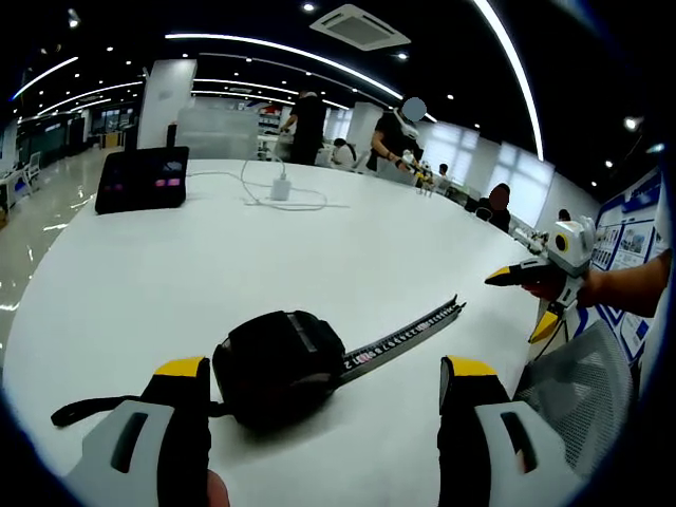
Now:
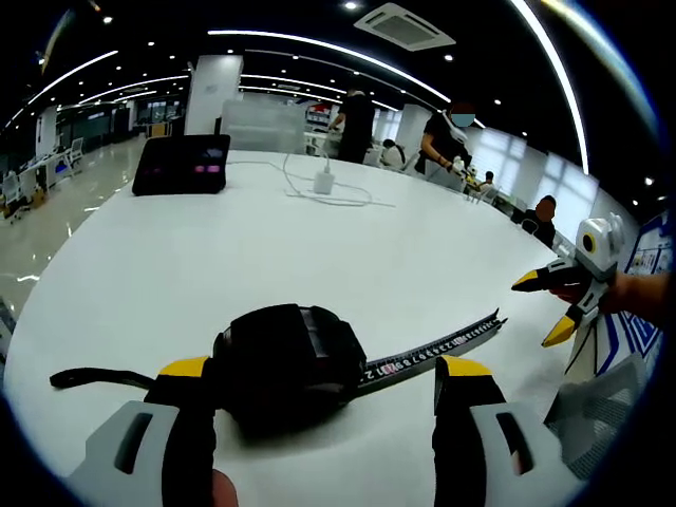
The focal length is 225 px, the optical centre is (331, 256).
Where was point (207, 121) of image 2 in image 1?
[160, 129]
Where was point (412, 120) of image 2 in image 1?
[363, 118]
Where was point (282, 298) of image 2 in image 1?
[257, 305]
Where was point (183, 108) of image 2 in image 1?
[136, 116]
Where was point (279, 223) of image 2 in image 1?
[242, 233]
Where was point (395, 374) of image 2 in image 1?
[370, 362]
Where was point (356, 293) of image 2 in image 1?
[323, 293]
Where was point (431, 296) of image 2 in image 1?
[392, 290]
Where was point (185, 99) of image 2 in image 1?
[138, 107]
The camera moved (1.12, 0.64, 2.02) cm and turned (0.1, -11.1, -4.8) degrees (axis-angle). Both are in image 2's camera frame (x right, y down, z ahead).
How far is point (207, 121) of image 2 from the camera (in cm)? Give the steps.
Match in image 1: (160, 129)
Lens distortion: too large to triangulate
Depth by eye ≈ 357.2 cm
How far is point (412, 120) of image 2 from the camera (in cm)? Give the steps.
Match in image 1: (363, 118)
Lens distortion: too large to triangulate
Depth by eye ≈ 514.1 cm
